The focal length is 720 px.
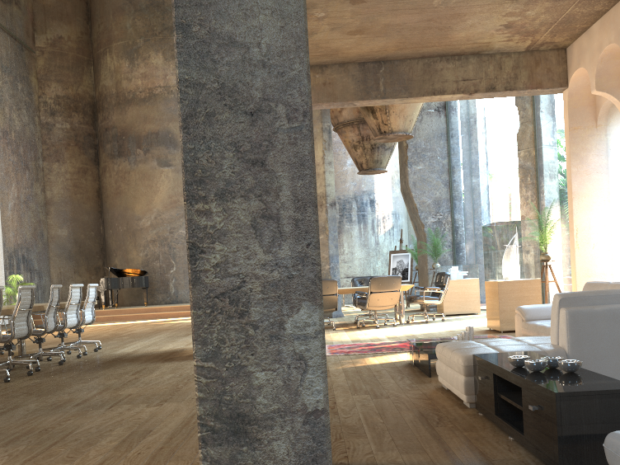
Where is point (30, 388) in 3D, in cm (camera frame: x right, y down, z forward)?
(-272, 151, 685)

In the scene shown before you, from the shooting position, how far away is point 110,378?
7.36 metres

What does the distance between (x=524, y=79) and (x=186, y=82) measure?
340 inches

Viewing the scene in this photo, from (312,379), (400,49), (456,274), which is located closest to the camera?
(312,379)

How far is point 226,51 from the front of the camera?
246 cm

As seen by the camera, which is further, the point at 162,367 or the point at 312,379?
the point at 162,367

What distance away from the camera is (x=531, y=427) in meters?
3.41

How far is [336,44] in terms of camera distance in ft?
30.9

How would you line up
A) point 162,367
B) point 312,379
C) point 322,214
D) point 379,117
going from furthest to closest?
point 322,214 → point 379,117 → point 162,367 → point 312,379

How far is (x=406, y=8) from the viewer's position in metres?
8.37

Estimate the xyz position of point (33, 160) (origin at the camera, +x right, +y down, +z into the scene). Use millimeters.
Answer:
(-8804, -2283, 23102)

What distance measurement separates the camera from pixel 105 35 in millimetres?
24622

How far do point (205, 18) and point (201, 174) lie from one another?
0.51 m

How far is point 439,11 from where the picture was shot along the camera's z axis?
8.51 m

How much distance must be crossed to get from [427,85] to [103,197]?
56.5 ft

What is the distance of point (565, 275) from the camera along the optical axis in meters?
26.7

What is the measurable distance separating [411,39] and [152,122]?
51.7ft

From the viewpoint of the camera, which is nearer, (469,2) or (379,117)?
(469,2)

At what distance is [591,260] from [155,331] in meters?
8.77

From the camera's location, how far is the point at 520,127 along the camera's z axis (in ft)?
48.2

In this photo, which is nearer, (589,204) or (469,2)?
(469,2)

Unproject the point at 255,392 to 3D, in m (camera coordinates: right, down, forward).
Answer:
(-0.18, 0.54, 2.39)

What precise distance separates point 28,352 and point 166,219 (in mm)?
12590
